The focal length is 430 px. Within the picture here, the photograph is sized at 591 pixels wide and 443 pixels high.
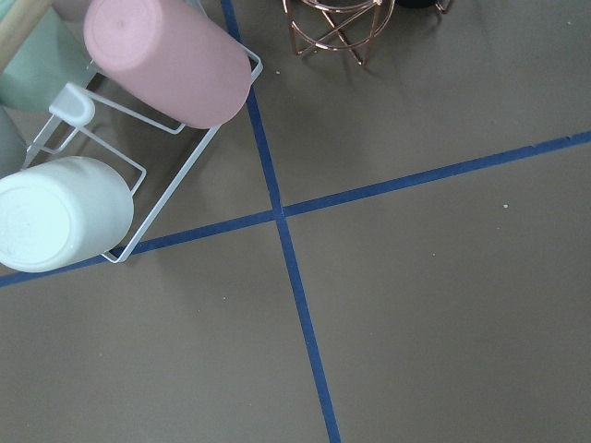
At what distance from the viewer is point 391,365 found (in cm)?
38.1

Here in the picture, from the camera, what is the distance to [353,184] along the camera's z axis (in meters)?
0.386

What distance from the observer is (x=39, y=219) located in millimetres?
235

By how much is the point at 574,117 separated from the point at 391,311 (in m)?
0.236

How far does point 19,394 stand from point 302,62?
403 mm

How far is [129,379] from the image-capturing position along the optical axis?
392 millimetres

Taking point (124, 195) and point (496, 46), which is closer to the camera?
point (124, 195)

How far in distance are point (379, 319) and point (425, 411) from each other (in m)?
0.089

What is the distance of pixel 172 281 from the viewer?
392mm

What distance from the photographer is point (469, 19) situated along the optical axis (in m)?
0.385

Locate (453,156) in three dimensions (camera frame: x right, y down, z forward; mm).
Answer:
(140, -60, 382)

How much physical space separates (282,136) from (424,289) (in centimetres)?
18.7

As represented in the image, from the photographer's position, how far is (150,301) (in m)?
0.393

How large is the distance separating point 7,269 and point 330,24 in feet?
1.232

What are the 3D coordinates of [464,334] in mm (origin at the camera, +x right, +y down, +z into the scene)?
(148, 97, 378)

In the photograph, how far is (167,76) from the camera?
0.257m

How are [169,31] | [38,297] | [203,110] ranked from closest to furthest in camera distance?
[169,31] → [203,110] → [38,297]

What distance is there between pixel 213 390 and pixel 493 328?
255 mm

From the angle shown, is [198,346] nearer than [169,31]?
No

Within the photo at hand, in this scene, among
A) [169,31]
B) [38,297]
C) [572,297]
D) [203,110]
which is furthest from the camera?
[38,297]

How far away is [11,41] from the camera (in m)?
0.228

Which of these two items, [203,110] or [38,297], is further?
[38,297]

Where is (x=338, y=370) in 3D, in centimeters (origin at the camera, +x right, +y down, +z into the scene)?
(3.8, 13.1, 38.3)
